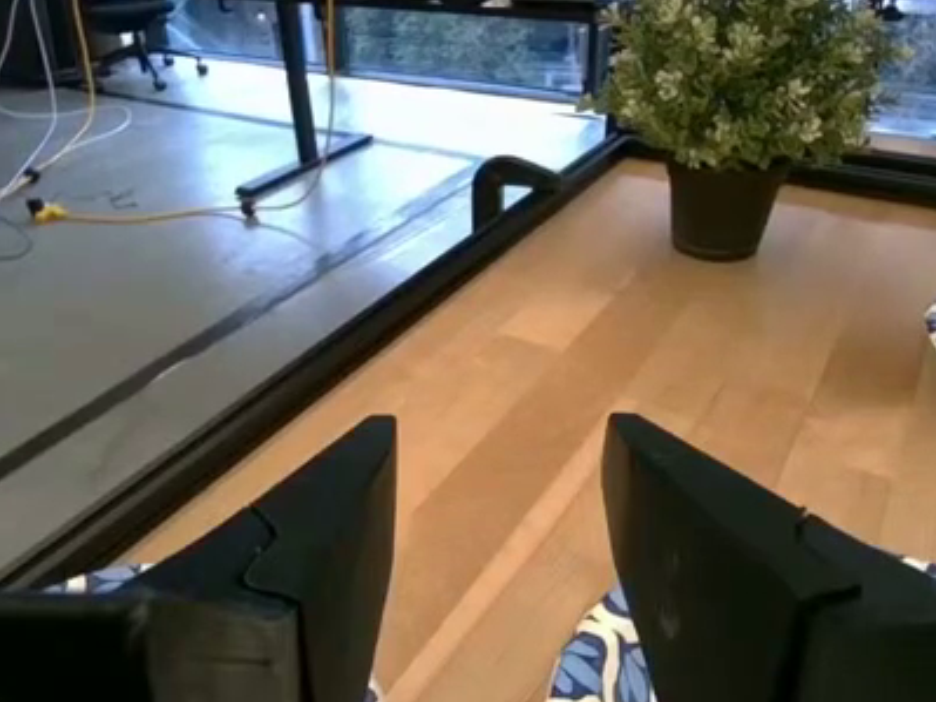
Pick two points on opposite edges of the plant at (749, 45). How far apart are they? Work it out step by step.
Physical size ~ 17.5 cm
Edge pixels: (610, 22), (878, 67)
Size in pixels = sqrt((878 - 610)**2 + (67 - 22)**2) = 272 px
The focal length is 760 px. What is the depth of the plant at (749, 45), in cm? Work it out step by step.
Depth = focal length * physical size / size in pixels = 760 * 17.5 / 272 = 48.9 cm
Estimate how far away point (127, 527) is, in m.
0.351
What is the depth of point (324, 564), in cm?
6.6
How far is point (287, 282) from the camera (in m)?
2.375
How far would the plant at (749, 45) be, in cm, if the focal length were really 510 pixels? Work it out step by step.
Depth = focal length * physical size / size in pixels = 510 * 17.5 / 272 = 32.8 cm
